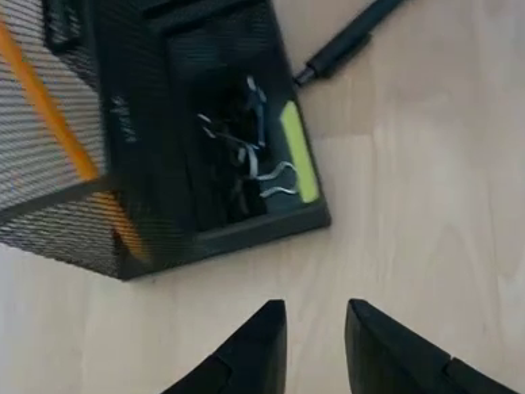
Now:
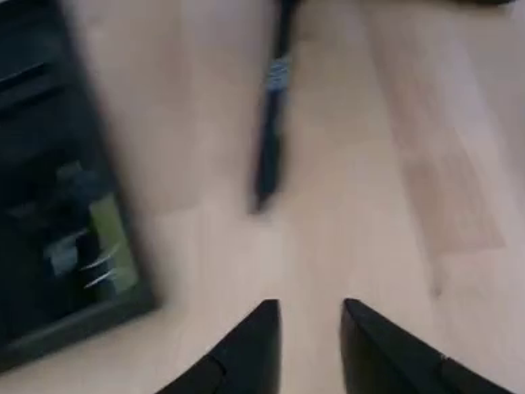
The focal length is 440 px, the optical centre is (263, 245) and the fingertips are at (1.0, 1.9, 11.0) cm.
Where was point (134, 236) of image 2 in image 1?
[313, 153]
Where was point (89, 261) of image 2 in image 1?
[267, 172]
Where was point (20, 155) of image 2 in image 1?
[208, 63]
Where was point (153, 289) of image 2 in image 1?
[327, 206]
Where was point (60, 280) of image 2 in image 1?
[239, 186]
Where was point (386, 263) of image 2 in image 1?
out of view
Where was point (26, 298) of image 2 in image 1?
[210, 198]
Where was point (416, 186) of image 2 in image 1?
out of view
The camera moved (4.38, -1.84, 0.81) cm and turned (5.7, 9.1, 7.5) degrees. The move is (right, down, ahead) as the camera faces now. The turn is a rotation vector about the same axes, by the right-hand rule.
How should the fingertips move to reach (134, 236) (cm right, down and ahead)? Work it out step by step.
Same point in image 1: (313, 153)
Lens distortion: small
Without the rotation = (313, 153) rotated by (-5.7, -9.1, -7.5) degrees = (233, 197)
Parallax in x = 233 - 134 = 99 px
Pixels from centre = 233 - 263 = -30 px
Depth = (focal length * move right - pixels from centre * move ahead) / parallax = (440 * 4.38 - (-30) * 0.81) / 99 = (1927.2 - (-24.3)) / 99 = 1951.5 / 99 = 19.7 cm
Right of the camera = (x - centre x) * depth / focal length = (134 - 263) * 19.7 / 440 = -5.8 cm
Down from the camera = (y - centre y) * depth / focal length = (236 - 245) * 19.7 / 440 = -0.4 cm
Offset = (right, down, depth) - fingertips = (-5.8, -0.4, 19.7) - (1.0, 1.9, 11.0) = (-6.8, -2.3, 8.7) cm
Between the fingers? no
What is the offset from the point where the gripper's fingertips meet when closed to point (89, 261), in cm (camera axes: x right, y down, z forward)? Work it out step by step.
Same point in image 1: (267, 172)
Lens distortion: small
Without the rotation = (267, 172) rotated by (-5.7, -9.1, -7.5) degrees = (190, 220)
Parallax in x = 190 - 89 = 101 px
Pixels from centre = 190 - 263 = -73 px
Depth = (focal length * move right - pixels from centre * move ahead) / parallax = (440 * 4.38 - (-73) * 0.81) / 101 = (1927.2 - (-59.13)) / 101 = 1986.33 / 101 = 19.7 cm
Right of the camera = (x - centre x) * depth / focal length = (89 - 263) * 19.7 / 440 = -7.8 cm
Down from the camera = (y - centre y) * depth / focal length = (261 - 245) * 19.7 / 440 = 0.7 cm
Offset = (right, down, depth) - fingertips = (-7.8, 0.7, 19.7) - (1.0, 1.9, 11.0) = (-8.8, -1.2, 8.7) cm
Between the fingers? no
